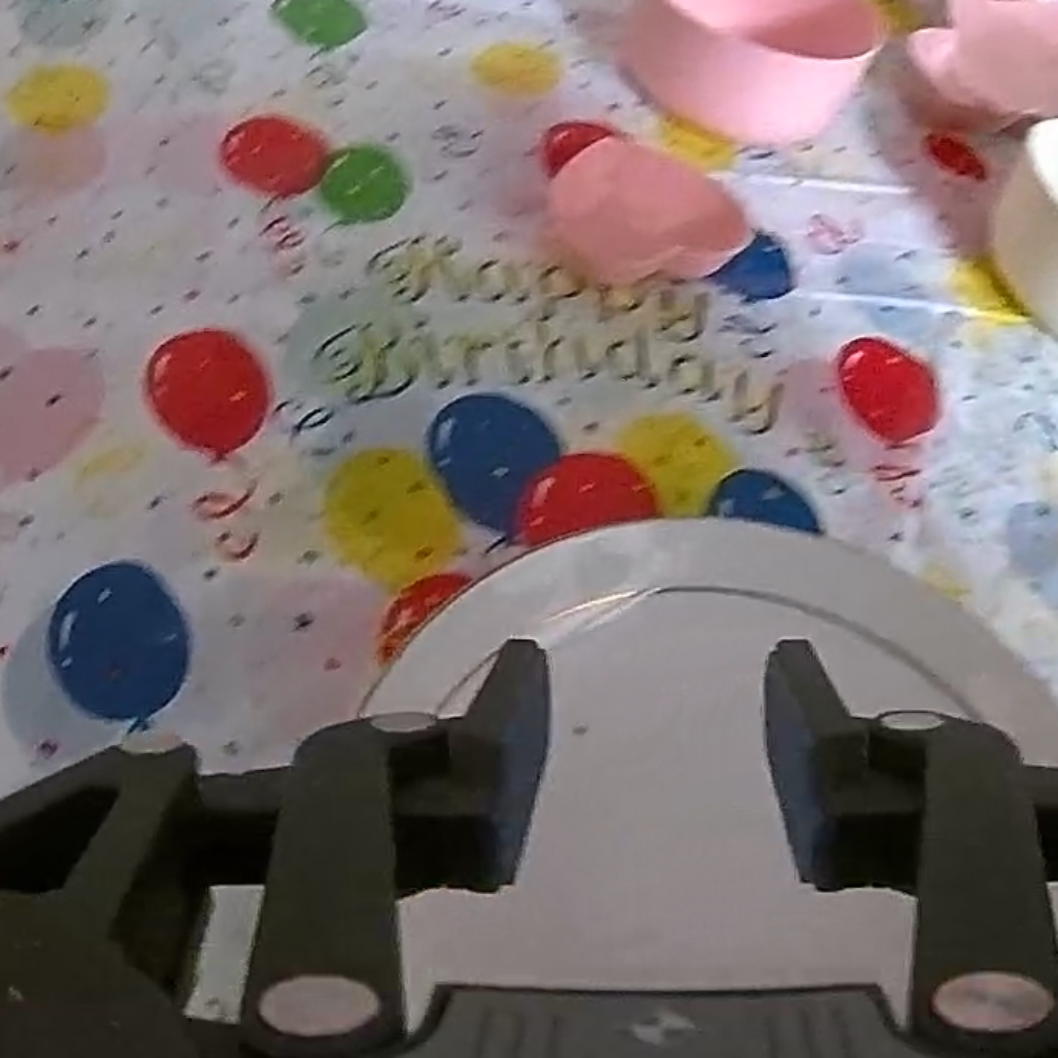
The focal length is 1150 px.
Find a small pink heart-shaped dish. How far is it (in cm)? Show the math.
Position in the image: (632, 212)
Edges: (576, 153), (700, 276)
Span in the image = sqrt((700 - 576)^2 + (276 - 153)^2) = 175 px
Physical span: about 6.6 cm
Depth = focal length * physical span / span in the image = 1150 * 6.6 / 175 = 43.4 cm
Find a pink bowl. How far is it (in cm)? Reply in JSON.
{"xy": [742, 80], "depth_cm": 46.4}
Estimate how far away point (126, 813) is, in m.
0.080
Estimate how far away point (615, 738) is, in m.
0.276
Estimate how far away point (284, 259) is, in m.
0.374
